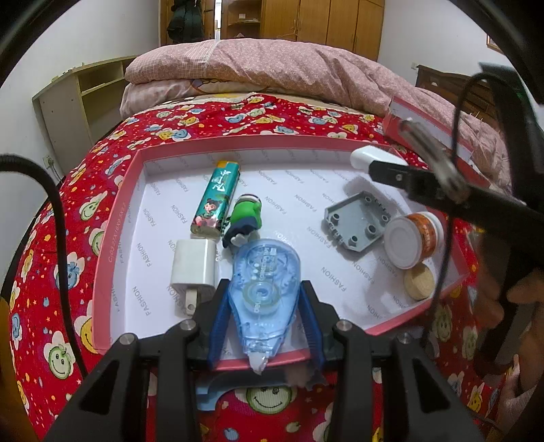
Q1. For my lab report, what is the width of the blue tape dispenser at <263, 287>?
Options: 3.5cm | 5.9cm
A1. 3.5cm

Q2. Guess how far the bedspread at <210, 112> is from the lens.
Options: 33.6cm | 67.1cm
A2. 33.6cm

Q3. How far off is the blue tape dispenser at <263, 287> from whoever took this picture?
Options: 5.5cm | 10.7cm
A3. 10.7cm

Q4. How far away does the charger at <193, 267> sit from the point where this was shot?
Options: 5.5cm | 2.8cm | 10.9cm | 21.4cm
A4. 10.9cm

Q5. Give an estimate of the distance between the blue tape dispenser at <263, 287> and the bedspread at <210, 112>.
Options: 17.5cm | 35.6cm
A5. 35.6cm

